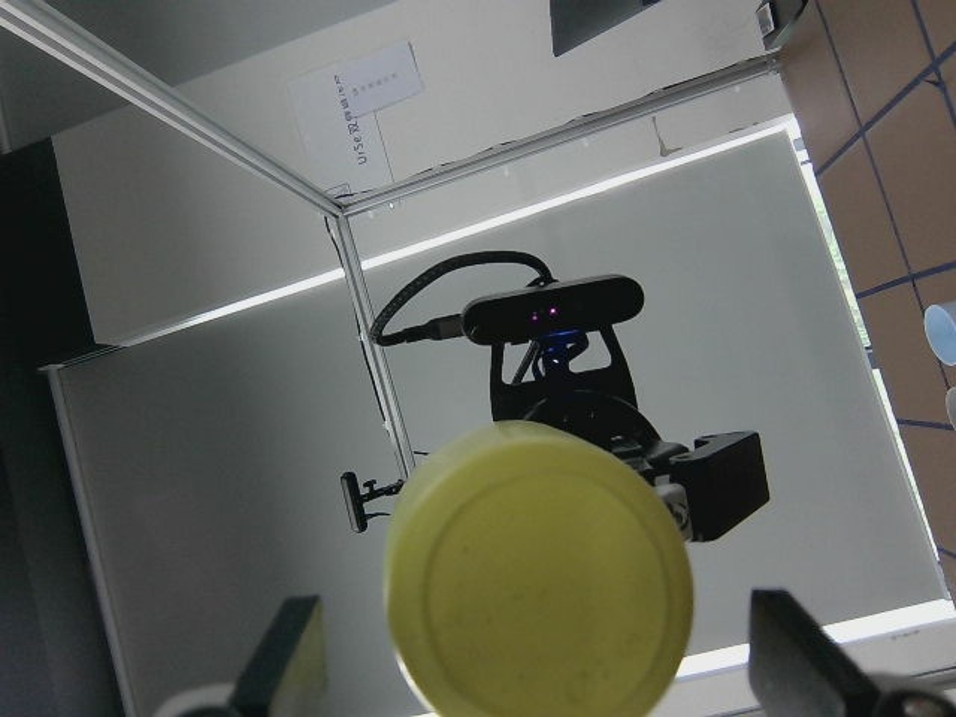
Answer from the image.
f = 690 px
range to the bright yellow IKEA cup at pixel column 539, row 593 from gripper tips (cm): 0.8
